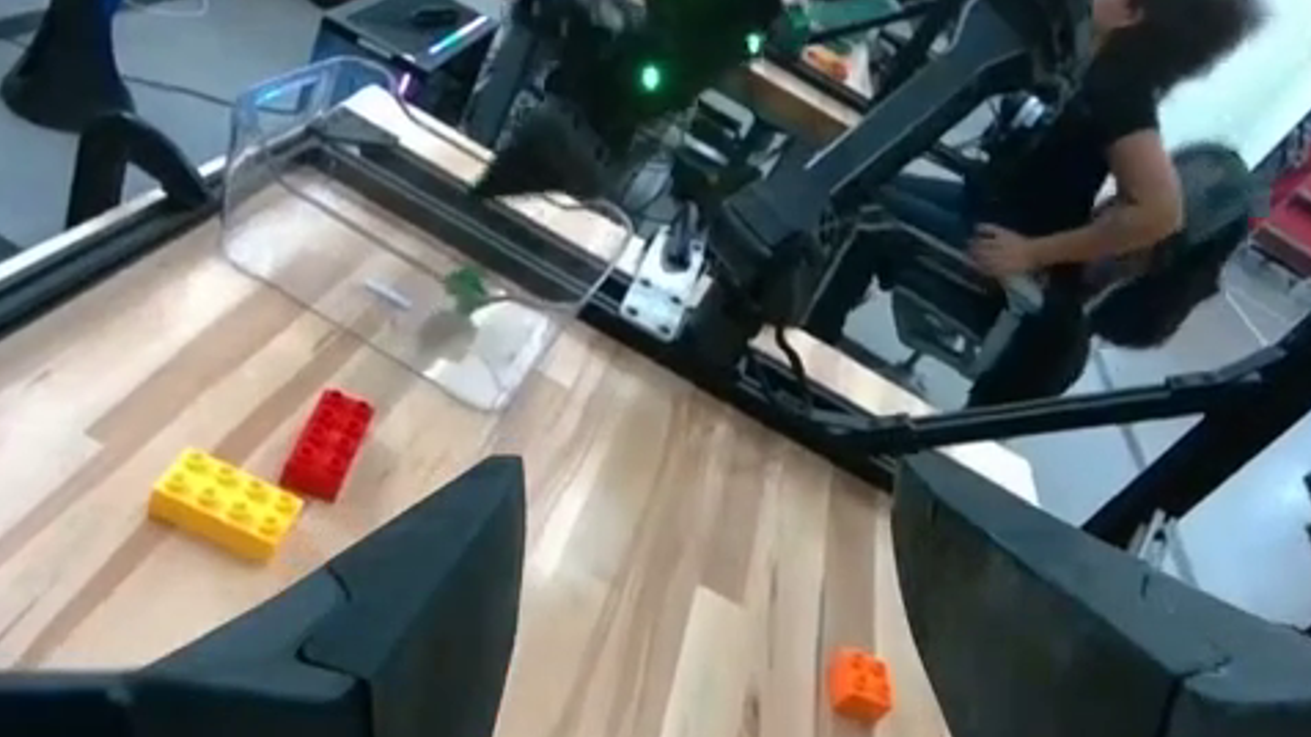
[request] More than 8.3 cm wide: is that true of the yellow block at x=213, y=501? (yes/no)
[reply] no
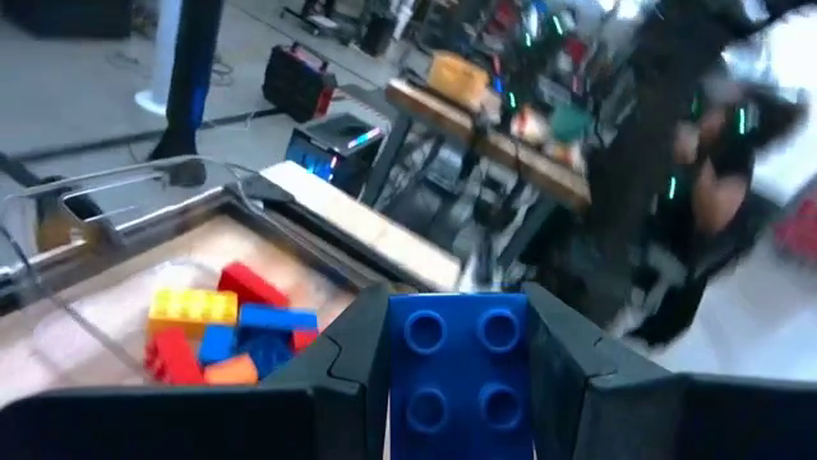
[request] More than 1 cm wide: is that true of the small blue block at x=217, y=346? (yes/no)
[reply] yes
